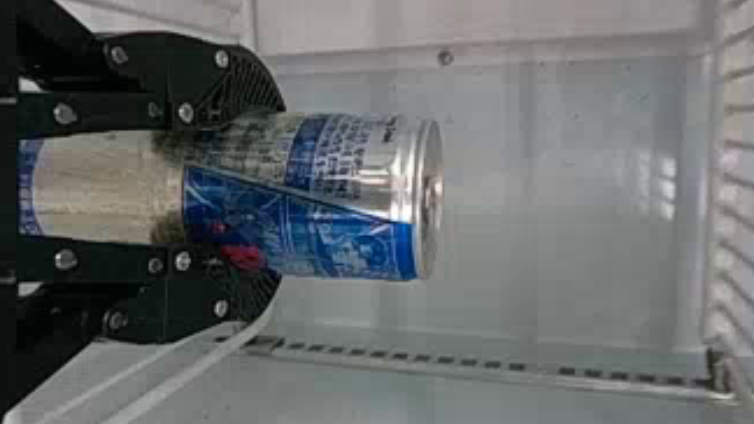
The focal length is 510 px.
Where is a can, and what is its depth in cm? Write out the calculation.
Pixel: (306, 192)
Edges: (228, 254), (231, 123)
Apparent span = sqrt((231 - 228)^2 + (254 - 123)^2) = 131 px
Real span: about 4.0 cm
Distance from the camera = focal length * real span / apparent span = 510 * 4.0 / 131 = 15.6 cm
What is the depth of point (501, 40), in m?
0.293
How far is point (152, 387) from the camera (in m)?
0.260
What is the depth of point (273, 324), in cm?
35.6
